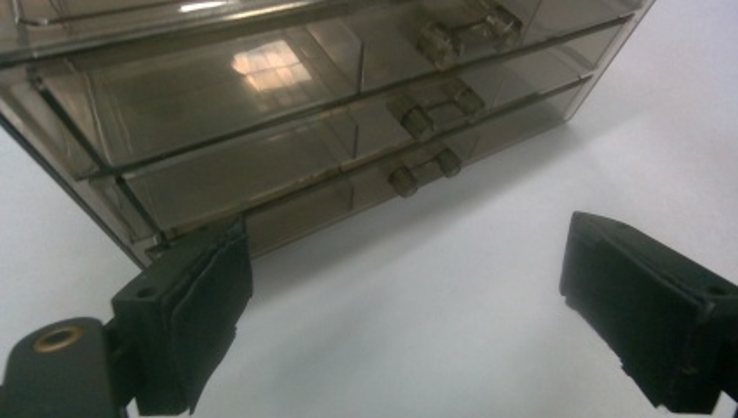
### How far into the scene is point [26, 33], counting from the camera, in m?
Roughly 0.07 meters.

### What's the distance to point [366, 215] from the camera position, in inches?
Roughly 7 inches.

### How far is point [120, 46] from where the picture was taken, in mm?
Roughly 73 millimeters.

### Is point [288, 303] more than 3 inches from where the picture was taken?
Yes.

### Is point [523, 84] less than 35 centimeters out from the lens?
Yes.

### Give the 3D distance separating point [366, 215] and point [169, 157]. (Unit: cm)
Roughly 9 centimeters.

